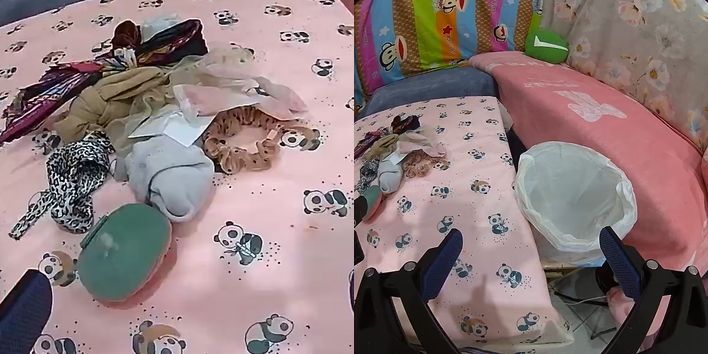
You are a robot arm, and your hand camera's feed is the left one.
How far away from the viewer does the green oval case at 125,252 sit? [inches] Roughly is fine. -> 9 inches.
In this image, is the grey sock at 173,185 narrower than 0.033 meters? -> No.
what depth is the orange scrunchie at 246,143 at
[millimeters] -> 325 millimeters.
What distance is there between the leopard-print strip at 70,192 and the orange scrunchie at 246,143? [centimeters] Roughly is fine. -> 16 centimeters.
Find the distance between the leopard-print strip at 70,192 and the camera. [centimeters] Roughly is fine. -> 30 centimeters.
